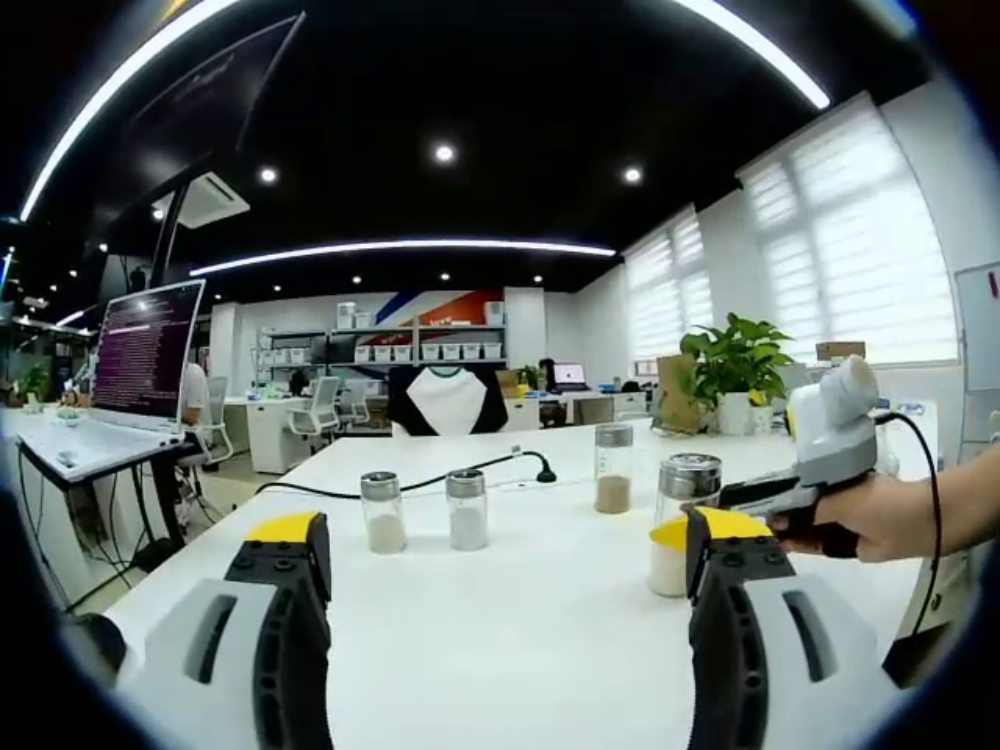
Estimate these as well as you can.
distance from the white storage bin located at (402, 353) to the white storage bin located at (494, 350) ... 146.9 cm
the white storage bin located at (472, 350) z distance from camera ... 514.4 cm
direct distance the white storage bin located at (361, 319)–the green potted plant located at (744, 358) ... 527.7 cm
